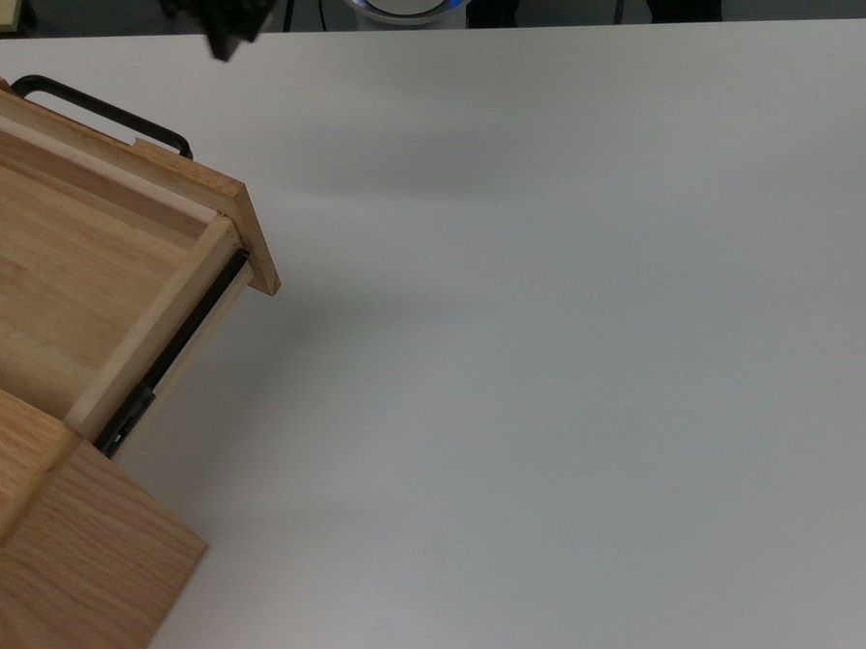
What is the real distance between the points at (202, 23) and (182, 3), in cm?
1.9
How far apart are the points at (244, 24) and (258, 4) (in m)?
0.034
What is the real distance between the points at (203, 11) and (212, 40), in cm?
3.0
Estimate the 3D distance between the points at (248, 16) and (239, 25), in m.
0.017
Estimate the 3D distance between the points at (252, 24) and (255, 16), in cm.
1.2
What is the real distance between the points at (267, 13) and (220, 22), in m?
0.055
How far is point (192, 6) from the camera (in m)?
0.638
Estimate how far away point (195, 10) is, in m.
0.642
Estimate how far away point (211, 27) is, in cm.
65.9
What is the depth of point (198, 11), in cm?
64.0
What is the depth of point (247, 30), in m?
0.636
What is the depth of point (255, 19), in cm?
62.0
